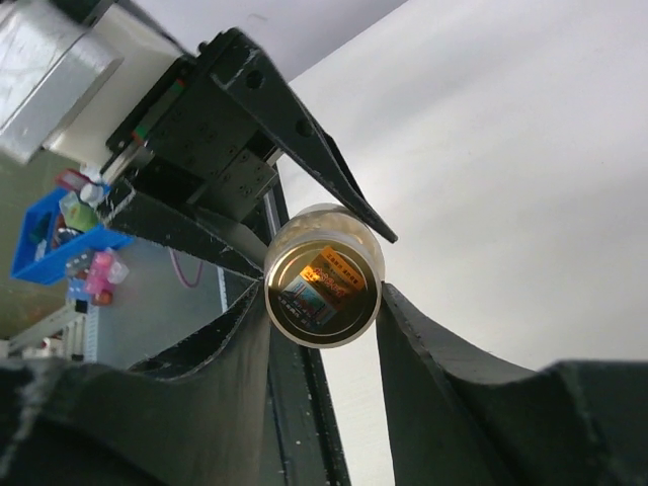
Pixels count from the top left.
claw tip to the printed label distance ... 1.6 centimetres.
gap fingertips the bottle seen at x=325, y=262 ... 2.0 centimetres.
